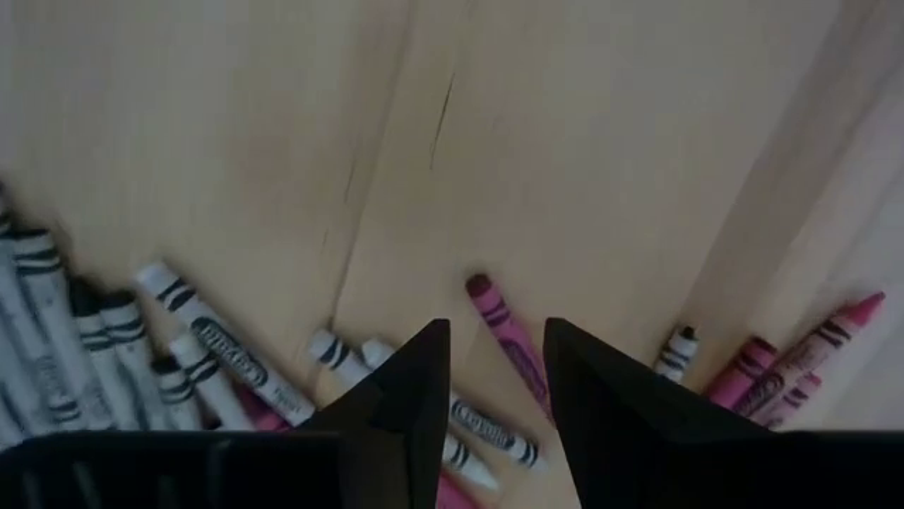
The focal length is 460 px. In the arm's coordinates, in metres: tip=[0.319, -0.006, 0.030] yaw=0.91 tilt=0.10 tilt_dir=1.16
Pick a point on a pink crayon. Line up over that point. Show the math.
Pink crayon: at (834, 334)
Going straight down, the gripper lands at: (479, 276)
Gap right in the picture: about 0.129 m
Gap up in the picture: about -0.026 m
Picture right, in the arm's axes = (cos(yaw), sin(yaw)) = (cos(0.91), sin(0.91)) = (0.614, 0.790)
Picture up, in the arm's axes = (-sin(yaw), cos(yaw)) = (-0.790, 0.614)
Move = gap right * picture right + gap up * picture up = 0.129 * (0.614, 0.790) + (-0.026) * (-0.790, 0.614) = (0.100, 0.086) m
New position = tip + move = (0.319, -0.006) + (0.100, 0.086) = (0.419, 0.080) m
Length of the move = sqrt(0.100^2 + 0.086^2) = 0.132 m
Lined up to begin with (within 0.02 m)? 0.132 >= 0.02, so no
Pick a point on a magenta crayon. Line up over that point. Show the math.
Magenta crayon: at (513, 337)
Going straight down, the gripper lands at: (479, 276)
Gap right in the picture: about 0.011 m
Gap up in the picture: about -0.021 m
Picture right, in the arm's axes = (cos(yaw), sin(yaw)) = (cos(0.91), sin(0.91)) = (0.614, 0.790)
Picture up, in the arm's axes = (-sin(yaw), cos(yaw)) = (-0.790, 0.614)
Move = gap right * picture right + gap up * picture up = 0.011 * (0.614, 0.790) + (-0.021) * (-0.790, 0.614) = (0.023, -0.004) m
New position = tip + move = (0.319, -0.006) + (0.023, -0.004) = (0.342, -0.010) m
Length of the move = sqrt(0.023^2 + (-0.004)^2) = 0.023 m
Lined up to begin with (within 0.02 m)? 0.023 >= 0.02, so no
